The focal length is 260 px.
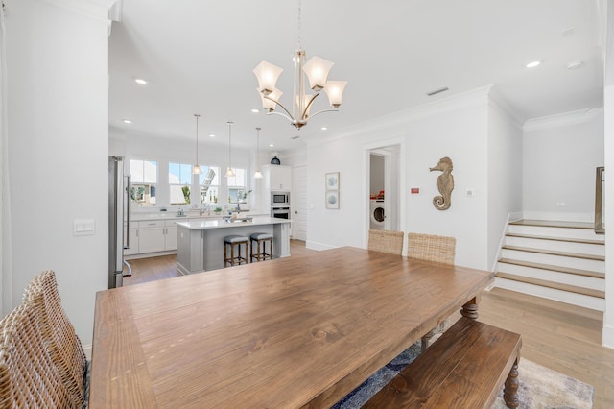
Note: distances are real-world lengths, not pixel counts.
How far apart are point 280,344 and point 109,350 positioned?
22.8 inches

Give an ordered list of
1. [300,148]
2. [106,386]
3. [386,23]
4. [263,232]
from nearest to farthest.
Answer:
[106,386]
[386,23]
[263,232]
[300,148]

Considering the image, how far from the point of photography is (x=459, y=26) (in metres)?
2.34

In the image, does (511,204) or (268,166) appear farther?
(268,166)

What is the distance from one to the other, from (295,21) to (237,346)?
8.31 feet

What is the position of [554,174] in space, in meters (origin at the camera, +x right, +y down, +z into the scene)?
(4.74, -0.58, 4.91)

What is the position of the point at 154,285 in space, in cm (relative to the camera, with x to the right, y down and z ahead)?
(-90, 48, 152)

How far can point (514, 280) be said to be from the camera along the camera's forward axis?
3678 mm

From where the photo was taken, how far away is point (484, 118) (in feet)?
12.2

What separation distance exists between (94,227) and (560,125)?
7200 mm

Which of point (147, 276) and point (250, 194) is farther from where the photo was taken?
point (250, 194)

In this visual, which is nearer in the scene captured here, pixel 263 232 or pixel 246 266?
pixel 246 266

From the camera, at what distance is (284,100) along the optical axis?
4.11m

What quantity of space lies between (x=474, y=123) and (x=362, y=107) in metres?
1.70

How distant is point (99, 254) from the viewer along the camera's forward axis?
2.04 meters

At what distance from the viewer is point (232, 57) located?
9.41ft

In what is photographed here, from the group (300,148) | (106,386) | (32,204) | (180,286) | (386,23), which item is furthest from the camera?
(300,148)

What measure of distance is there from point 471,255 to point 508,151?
2.07m

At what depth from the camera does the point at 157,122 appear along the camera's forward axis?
5.24 meters

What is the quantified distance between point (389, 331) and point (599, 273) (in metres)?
4.18

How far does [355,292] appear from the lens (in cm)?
144

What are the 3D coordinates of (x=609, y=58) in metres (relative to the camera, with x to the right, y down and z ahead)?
(2.24, -1.08, 1.91)

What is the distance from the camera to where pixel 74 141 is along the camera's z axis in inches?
76.3
